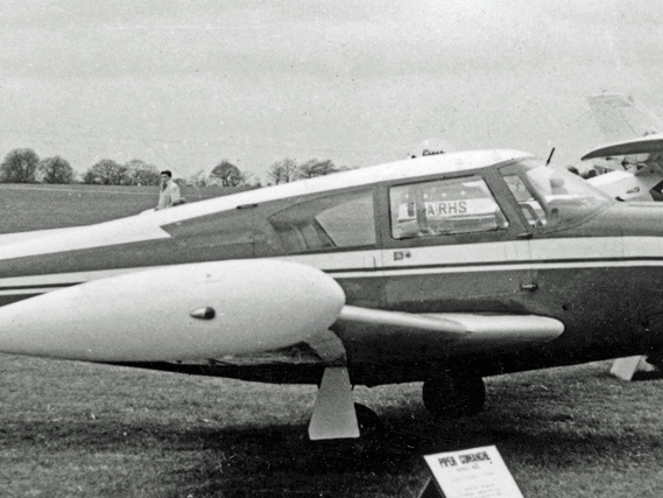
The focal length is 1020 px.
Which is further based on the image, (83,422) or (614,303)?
(83,422)

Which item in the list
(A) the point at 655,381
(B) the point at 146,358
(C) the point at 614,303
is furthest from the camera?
(A) the point at 655,381

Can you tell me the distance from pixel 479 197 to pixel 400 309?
93cm

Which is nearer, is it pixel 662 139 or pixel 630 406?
pixel 630 406

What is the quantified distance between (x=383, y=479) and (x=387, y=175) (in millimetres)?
2082

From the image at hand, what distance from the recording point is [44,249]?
7.49 m

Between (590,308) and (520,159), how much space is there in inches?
45.0

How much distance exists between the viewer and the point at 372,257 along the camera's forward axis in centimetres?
700

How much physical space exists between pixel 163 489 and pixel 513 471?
223 cm

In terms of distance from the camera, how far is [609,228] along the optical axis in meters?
6.90

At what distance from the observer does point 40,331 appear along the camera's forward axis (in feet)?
13.9

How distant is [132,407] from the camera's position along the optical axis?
28.9 ft

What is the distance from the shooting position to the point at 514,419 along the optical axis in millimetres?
8250

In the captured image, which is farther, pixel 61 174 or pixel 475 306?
pixel 61 174

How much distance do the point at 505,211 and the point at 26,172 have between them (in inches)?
695

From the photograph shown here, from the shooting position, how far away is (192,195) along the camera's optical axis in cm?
2764

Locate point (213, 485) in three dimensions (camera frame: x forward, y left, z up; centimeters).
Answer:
(628, 73, -147)

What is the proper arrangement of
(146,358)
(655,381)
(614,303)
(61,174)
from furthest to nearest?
(61,174), (655,381), (614,303), (146,358)

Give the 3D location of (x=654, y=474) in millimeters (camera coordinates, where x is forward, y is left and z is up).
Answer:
(6377, -2012, -1404)

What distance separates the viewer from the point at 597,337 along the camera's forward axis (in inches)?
271

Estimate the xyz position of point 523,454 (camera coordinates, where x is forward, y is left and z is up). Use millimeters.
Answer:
(7039, -1327, -1417)

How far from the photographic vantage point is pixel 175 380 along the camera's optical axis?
33.1 ft

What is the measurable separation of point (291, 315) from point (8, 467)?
328 centimetres
